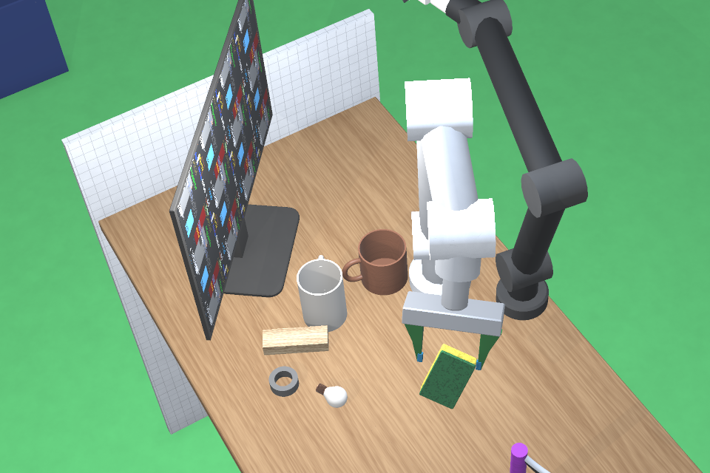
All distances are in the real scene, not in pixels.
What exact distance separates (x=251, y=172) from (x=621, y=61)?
189.4 cm

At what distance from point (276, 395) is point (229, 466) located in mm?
924

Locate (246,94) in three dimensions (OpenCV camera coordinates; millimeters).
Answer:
(-199, -260, 2202)

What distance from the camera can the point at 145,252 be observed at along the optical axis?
7.684 feet

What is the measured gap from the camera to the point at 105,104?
383.7cm

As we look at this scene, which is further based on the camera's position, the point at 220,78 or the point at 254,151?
the point at 254,151

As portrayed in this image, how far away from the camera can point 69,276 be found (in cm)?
339.4

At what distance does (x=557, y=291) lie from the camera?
3242 millimetres

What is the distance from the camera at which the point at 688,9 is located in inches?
154.97

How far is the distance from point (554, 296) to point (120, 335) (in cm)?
117.8

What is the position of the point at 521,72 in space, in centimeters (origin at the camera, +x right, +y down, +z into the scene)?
(28.4, -28.0, 203.9)

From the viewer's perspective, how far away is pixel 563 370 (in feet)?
6.90

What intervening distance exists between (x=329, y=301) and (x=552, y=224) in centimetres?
44.0

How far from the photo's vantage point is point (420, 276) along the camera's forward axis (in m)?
2.21

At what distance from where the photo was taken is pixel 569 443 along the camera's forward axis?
2.01 meters

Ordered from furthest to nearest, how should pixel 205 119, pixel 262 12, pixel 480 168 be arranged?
1. pixel 262 12
2. pixel 480 168
3. pixel 205 119

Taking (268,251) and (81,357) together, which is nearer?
(268,251)
